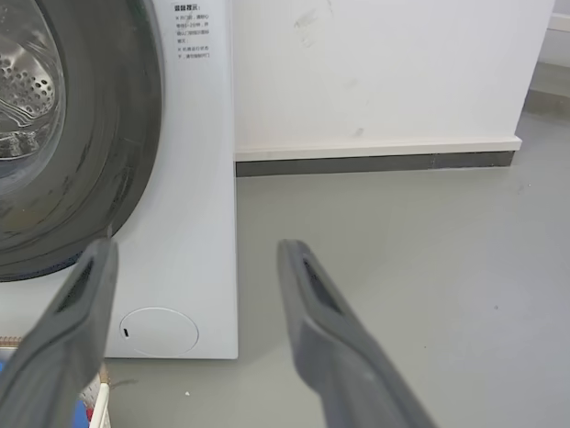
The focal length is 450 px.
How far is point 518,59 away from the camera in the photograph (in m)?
1.101

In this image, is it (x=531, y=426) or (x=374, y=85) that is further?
(x=374, y=85)

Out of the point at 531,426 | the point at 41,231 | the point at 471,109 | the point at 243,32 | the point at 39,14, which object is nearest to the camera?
the point at 39,14

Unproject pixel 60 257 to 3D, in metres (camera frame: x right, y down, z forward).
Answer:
(-0.252, 0.048, 0.471)

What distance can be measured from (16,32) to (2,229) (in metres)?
0.211

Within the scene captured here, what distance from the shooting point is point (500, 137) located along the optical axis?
120.1cm

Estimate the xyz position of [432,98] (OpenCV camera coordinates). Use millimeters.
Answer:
(324, -261, 1118)

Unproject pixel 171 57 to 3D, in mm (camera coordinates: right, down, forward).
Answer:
(-105, -145, 409)

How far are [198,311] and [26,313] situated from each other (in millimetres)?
247

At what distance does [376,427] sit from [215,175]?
16.91 inches

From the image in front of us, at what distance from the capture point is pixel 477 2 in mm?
1018

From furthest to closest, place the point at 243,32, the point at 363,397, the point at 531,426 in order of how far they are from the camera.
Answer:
the point at 243,32, the point at 531,426, the point at 363,397

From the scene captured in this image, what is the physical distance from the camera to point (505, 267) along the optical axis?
0.928 metres

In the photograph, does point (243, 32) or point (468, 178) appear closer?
point (243, 32)

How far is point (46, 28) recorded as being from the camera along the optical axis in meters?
0.369

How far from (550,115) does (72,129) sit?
1480 millimetres

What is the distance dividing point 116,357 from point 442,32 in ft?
3.022

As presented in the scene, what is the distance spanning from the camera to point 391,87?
108.7cm

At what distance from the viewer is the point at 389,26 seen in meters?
1.013

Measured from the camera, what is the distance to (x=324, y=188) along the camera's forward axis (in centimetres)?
113.3

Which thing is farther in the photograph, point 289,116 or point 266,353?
point 289,116

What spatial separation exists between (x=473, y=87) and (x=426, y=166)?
0.664 feet

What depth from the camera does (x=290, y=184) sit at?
115.2cm
